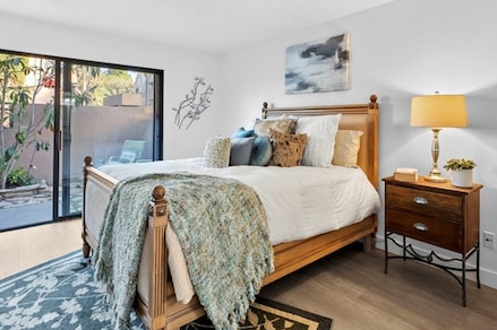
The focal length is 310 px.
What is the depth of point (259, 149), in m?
2.773
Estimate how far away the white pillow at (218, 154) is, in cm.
274.2
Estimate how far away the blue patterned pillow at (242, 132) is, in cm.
314.3
